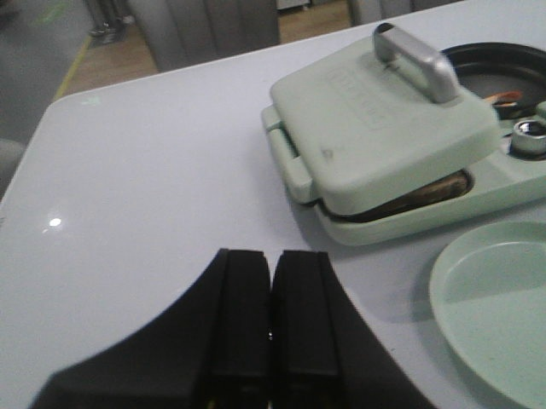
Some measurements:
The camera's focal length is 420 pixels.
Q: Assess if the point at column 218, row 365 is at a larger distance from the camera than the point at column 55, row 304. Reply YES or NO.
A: NO
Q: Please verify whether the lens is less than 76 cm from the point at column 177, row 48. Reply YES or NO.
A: NO
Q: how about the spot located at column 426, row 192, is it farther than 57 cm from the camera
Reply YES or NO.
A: NO
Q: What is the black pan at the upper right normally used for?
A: It is normally used for cooking food.
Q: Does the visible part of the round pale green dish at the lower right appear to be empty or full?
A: The visible part of the dish appears to be empty.
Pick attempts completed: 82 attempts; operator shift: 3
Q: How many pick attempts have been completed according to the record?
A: According to the record, 82 attempts have been completed.
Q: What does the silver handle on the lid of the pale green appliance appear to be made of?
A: The handle appears to be made of metal, or to have a metallic finish.
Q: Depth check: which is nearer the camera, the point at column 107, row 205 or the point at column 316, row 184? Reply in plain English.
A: The point at column 316, row 184, by the look of it.
